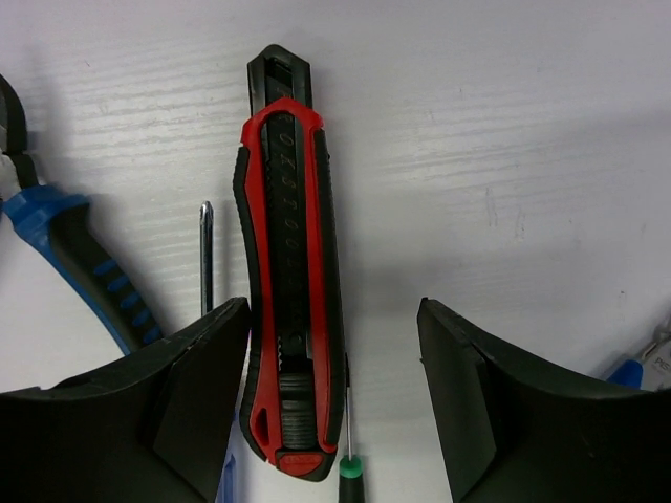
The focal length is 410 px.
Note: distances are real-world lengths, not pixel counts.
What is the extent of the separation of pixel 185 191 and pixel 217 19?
5.9 centimetres

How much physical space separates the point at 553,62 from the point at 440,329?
0.097 m

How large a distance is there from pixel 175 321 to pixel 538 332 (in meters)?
0.142

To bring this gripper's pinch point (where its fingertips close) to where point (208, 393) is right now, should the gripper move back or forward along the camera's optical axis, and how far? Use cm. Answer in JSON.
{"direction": "back", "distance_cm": 4.4}

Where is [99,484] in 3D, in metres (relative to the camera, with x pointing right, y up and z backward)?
(-0.036, -0.036, -0.063)

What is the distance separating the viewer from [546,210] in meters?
0.147

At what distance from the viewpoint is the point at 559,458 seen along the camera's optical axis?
2.24 inches

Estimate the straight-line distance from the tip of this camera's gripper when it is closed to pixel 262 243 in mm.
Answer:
34

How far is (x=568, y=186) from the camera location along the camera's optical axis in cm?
14.5

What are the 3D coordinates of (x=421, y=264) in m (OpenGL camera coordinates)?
(0.033, -0.005, -0.154)

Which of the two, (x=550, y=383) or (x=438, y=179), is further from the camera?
(x=438, y=179)

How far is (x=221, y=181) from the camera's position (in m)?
0.149

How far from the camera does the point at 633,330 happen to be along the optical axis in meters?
0.156

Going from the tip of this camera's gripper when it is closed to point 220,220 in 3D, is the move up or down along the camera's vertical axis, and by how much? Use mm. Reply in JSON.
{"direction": "up", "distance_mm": 32}

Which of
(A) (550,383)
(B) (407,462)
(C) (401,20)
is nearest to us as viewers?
(A) (550,383)

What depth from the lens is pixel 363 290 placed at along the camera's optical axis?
157mm

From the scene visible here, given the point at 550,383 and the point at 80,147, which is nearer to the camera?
the point at 550,383

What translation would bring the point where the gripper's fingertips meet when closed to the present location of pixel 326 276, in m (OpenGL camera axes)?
(-0.002, 0.012, 0.008)

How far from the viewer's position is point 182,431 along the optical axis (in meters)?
0.089

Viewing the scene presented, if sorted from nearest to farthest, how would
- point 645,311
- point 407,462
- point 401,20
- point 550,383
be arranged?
point 550,383
point 401,20
point 645,311
point 407,462

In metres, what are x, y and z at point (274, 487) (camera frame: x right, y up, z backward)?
(-0.026, -0.105, -0.181)

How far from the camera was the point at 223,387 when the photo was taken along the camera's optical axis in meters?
0.119

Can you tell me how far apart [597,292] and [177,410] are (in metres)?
0.149

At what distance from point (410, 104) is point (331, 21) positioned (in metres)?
0.038

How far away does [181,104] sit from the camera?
0.143 meters

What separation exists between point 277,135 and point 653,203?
134 mm
